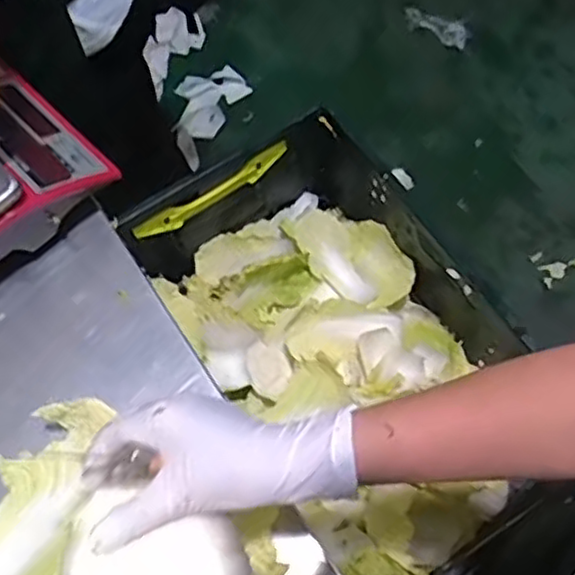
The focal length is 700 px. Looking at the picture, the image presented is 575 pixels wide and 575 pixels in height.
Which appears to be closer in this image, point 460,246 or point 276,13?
point 460,246

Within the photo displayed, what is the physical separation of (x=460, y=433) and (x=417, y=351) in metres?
0.640

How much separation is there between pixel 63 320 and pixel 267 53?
1388 millimetres

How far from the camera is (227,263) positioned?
1.092 metres

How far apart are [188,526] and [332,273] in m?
0.655

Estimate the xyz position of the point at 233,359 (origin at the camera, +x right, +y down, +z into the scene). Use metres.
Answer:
(-0.073, 0.097, 0.934)

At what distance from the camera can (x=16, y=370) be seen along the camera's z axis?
0.661 m

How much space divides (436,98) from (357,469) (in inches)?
61.76

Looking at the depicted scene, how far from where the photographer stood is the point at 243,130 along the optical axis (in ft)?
5.589

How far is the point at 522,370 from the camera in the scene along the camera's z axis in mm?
371

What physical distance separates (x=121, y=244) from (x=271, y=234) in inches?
16.77

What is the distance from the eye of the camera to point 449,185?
168.8 cm

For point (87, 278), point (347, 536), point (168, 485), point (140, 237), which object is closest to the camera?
point (168, 485)

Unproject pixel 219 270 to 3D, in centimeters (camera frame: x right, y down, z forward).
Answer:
(-10.7, -2.6, 109.9)

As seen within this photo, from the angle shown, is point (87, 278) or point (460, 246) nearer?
point (87, 278)

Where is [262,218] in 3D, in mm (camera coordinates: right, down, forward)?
(-41, -112, 1143)

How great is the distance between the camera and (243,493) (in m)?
0.378

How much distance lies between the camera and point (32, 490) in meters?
0.572

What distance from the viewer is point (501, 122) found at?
1765 mm

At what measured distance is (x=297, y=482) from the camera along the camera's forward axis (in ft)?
1.229

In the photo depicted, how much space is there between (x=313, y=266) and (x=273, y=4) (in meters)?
1.127

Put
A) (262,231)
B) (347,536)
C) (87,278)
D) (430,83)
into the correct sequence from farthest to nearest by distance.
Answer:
(430,83) → (262,231) → (347,536) → (87,278)

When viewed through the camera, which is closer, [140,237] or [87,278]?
[87,278]
